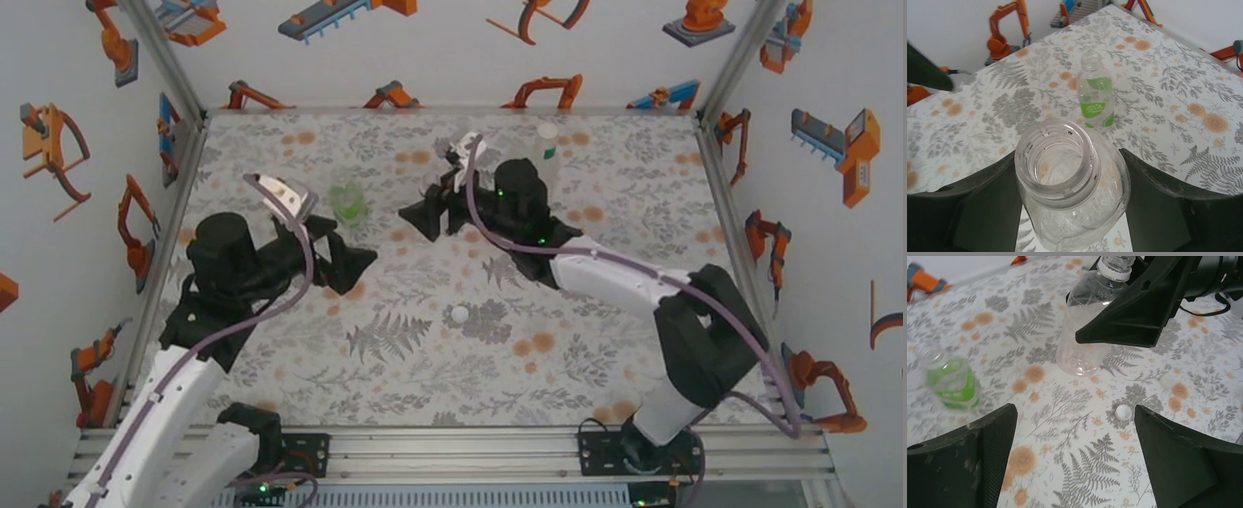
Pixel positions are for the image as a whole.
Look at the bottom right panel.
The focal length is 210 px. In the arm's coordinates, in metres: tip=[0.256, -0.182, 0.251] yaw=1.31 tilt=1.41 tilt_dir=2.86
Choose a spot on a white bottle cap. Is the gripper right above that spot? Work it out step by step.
White bottle cap: pixel (1122, 411)
Where the gripper would land: (1059, 463)
Offset right in the image ≈ 0.120 m
Offset up in the image ≈ 0.099 m
Image right, in the arm's axes = (cos(yaw), sin(yaw)) = (cos(1.31), sin(1.31)) = (0.258, 0.966)
Image up, in the arm's axes = (-sin(yaw), cos(yaw)) = (-0.966, 0.258)
Move = offset right · image right + offset up · image up = 0.120 · (0.258, 0.966) + 0.099 · (-0.966, 0.258) = (-0.065, 0.141) m
New position = tip + move = (0.256, -0.182) + (-0.065, 0.141) = (0.191, -0.041) m
Length of the move = √((-0.065)² + 0.141²) = 0.155 m
Lined up (within 0.02 m)? 0.155 ≥ 0.02, so no
